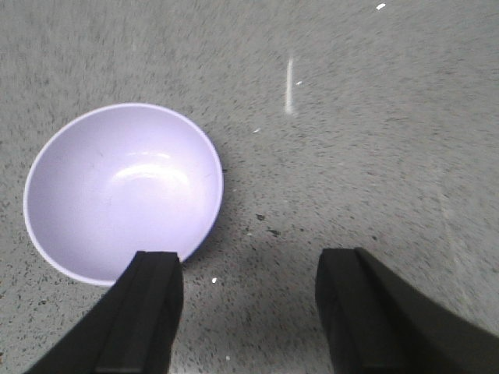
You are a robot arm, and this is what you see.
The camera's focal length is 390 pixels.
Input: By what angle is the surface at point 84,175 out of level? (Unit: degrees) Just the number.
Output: 52
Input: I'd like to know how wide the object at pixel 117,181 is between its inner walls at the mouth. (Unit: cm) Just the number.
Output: 12.4
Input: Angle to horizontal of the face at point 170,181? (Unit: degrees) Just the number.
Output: 14
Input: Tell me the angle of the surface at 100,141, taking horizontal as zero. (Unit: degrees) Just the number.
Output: 62
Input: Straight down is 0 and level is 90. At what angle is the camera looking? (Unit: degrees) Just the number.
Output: 22
